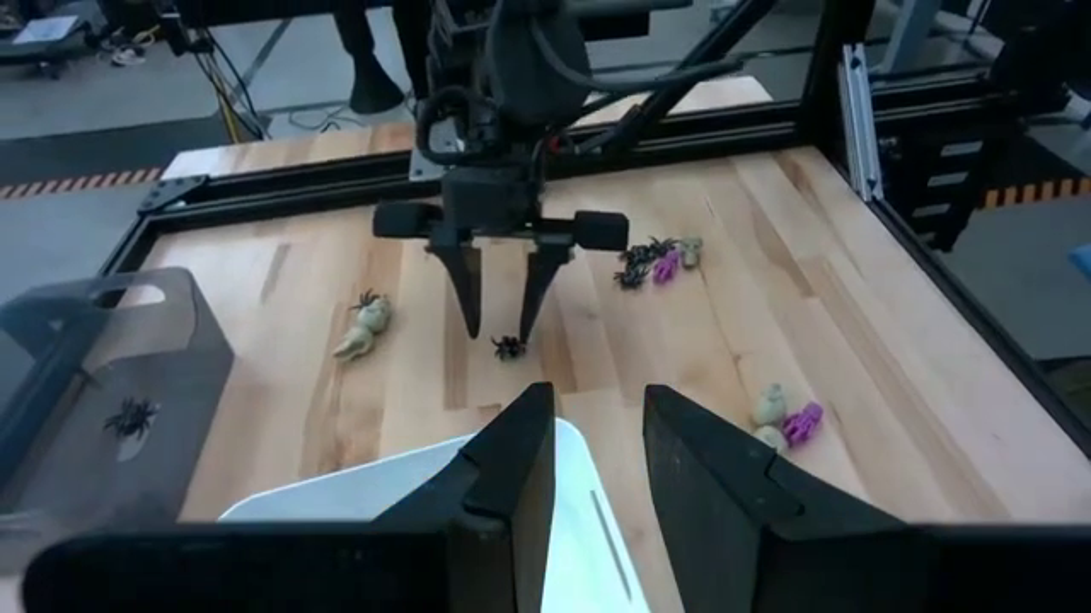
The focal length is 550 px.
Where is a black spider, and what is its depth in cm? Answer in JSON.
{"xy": [130, 423], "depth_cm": 41.4}
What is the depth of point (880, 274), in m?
0.46
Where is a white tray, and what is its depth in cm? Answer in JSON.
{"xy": [592, 584], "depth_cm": 31.0}
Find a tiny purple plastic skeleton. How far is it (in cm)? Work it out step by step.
Location: (802, 424)
Edge pixels: (786, 436), (823, 411)
Size in pixels = √((823 - 786)² + (436 - 411)²) = 45 px
Physical size ≈ 3.1 cm
Depth = focal length × physical size / size in pixels = 550 × 3.1 / 45 = 37.9 cm
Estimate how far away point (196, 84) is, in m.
2.98
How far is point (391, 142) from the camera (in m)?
0.67
